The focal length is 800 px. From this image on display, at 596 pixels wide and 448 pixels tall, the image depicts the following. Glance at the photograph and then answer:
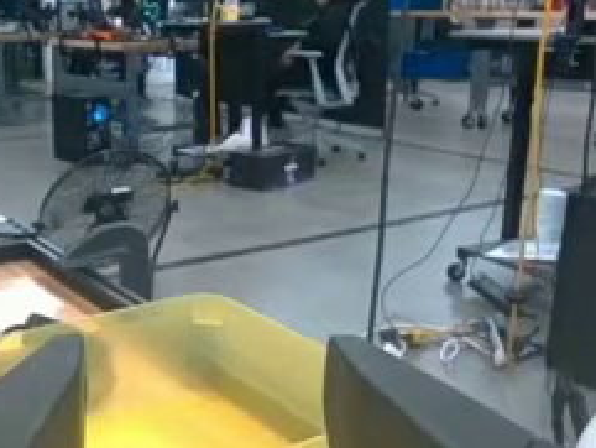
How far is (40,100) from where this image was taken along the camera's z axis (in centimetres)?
673.9

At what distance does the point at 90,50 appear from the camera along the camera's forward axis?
18.872ft

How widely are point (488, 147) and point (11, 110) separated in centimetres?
373.3

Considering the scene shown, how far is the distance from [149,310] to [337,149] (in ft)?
17.362

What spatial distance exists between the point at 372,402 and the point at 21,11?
6345 millimetres

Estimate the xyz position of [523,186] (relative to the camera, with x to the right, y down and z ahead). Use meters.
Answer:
(0.882, -0.150, 3.487)

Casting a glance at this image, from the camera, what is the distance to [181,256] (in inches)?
142.00

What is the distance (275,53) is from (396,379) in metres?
5.133

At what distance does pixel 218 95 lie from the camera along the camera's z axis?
5.121m

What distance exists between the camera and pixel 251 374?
0.513 m

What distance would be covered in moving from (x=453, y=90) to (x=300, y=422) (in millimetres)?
6876

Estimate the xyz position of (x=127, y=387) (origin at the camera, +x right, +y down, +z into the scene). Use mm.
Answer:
(-112, 107, 512)

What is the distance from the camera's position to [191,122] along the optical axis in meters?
5.770

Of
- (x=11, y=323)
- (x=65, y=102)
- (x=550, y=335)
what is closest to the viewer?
(x=11, y=323)

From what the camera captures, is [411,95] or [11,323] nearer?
[11,323]

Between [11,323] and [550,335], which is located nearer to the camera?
[11,323]

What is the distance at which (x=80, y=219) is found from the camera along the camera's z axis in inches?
119.61

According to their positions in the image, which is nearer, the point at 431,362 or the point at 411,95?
the point at 431,362

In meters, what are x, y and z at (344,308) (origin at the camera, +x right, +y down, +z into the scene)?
(0.162, 0.321, 3.149)

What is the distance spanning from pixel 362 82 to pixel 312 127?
0.490 m

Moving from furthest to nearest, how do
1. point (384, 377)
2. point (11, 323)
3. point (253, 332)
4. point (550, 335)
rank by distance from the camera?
point (550, 335) → point (11, 323) → point (253, 332) → point (384, 377)

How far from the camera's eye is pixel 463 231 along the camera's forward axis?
13.746 ft

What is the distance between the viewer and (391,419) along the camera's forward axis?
89 millimetres
